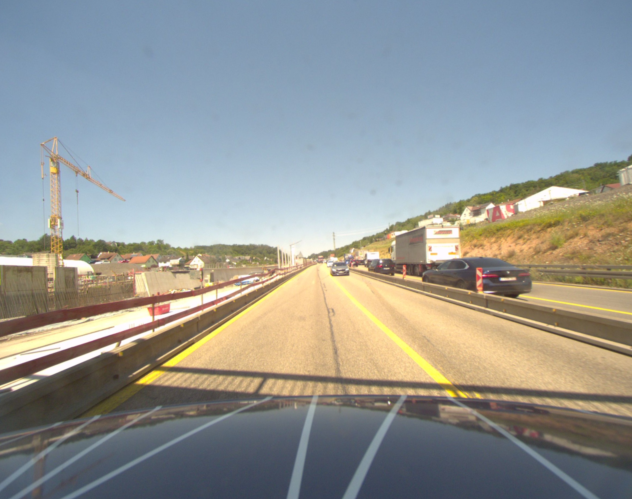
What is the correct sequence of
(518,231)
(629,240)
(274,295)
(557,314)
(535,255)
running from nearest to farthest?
(557,314) < (274,295) < (629,240) < (535,255) < (518,231)

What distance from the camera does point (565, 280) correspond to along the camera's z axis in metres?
12.7

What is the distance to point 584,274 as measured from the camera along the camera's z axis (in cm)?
1155

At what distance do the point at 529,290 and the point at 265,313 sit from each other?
317 inches

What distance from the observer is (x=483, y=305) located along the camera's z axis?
22.8 ft

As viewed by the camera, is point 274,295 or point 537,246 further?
point 537,246

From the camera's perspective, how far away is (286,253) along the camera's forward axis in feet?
177

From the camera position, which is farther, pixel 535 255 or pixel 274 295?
pixel 535 255

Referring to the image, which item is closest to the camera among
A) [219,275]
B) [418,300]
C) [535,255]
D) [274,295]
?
[418,300]

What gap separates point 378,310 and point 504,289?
12.1 ft

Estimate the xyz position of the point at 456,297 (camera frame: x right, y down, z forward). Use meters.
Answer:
(4.49, 1.55, 8.22)

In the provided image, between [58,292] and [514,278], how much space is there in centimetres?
4110

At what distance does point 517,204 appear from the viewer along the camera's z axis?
147 ft

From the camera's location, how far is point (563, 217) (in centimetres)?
2192

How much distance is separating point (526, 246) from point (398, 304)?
2054cm

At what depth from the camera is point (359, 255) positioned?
63069 millimetres

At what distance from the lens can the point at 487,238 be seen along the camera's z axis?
99.4 feet

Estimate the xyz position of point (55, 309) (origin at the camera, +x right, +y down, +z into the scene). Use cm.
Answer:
(-2902, 671, 2876)

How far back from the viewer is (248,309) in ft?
30.9

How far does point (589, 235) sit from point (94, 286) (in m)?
53.3

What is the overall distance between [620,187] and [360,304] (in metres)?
35.0

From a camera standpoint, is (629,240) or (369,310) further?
(629,240)

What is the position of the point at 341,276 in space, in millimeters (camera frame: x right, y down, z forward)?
(2613, 2746, 26052)
